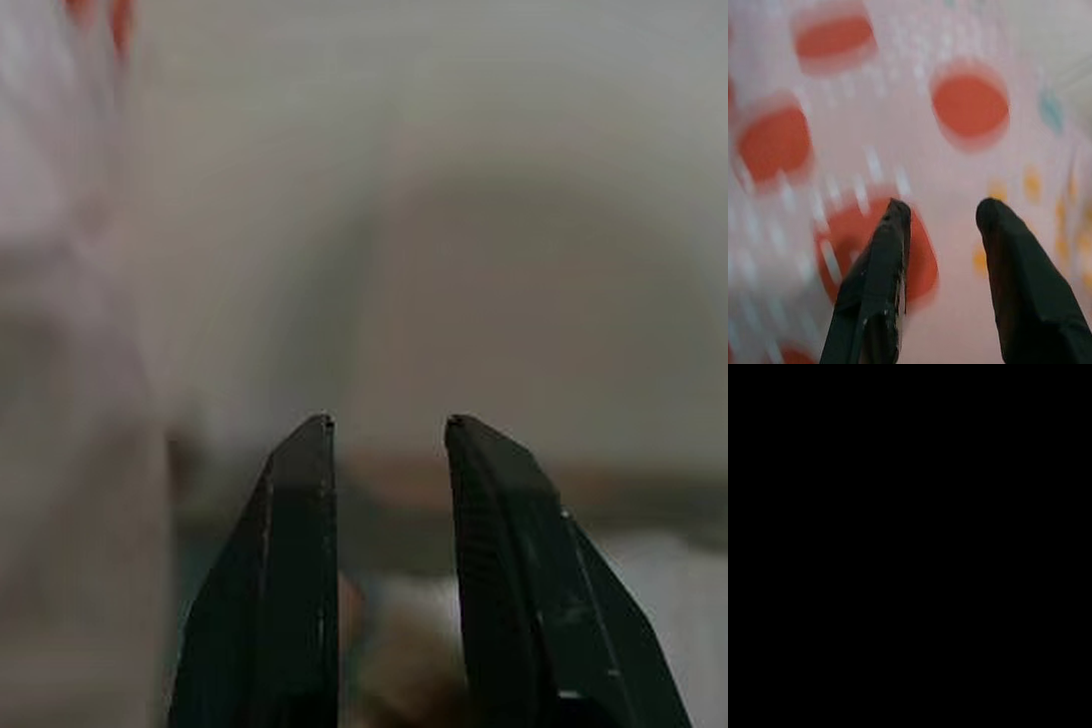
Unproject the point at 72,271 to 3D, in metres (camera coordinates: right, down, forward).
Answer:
(-0.083, -0.026, 0.222)

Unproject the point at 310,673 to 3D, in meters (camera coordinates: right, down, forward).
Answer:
(-0.005, 0.026, 0.069)

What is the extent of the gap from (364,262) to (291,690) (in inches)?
9.93

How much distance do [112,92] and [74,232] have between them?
0.283 feet

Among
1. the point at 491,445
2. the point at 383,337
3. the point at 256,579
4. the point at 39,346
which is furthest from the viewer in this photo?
the point at 383,337

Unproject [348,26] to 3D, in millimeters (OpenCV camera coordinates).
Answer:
(-7, -139, 326)

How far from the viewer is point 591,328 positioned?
0.32m

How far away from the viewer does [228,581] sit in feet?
0.26

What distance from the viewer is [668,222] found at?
0.33 metres

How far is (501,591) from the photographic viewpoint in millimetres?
82

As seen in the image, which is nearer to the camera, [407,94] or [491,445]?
[491,445]

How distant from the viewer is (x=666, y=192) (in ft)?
1.08

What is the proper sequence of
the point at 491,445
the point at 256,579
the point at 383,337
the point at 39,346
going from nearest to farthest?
the point at 256,579 < the point at 491,445 < the point at 39,346 < the point at 383,337

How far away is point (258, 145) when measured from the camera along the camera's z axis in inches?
12.38

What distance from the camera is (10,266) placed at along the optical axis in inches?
7.78

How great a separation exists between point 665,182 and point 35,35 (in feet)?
0.79

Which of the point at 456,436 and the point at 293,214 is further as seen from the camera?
the point at 293,214

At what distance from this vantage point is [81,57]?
24.3cm

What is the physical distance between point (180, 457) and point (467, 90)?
0.19m

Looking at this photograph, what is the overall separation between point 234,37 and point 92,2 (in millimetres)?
76

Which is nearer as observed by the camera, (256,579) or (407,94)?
(256,579)

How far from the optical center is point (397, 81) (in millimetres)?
325
